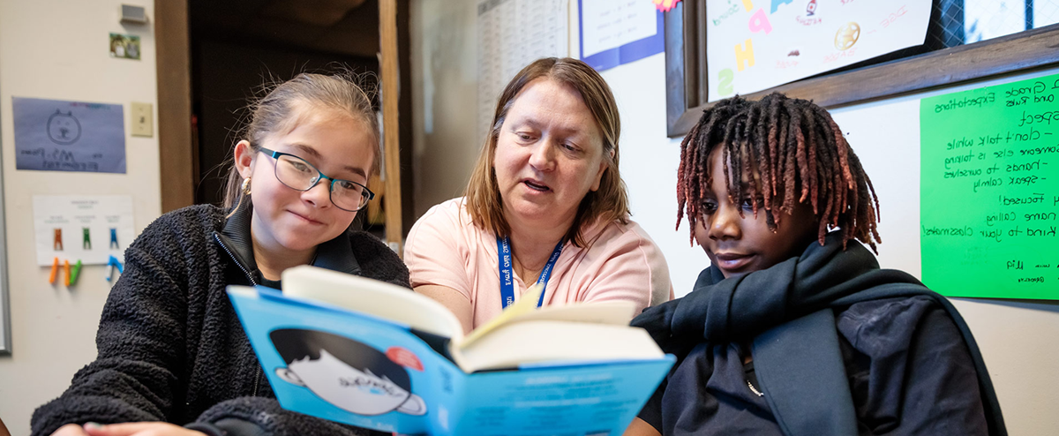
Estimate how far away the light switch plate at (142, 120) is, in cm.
221.3
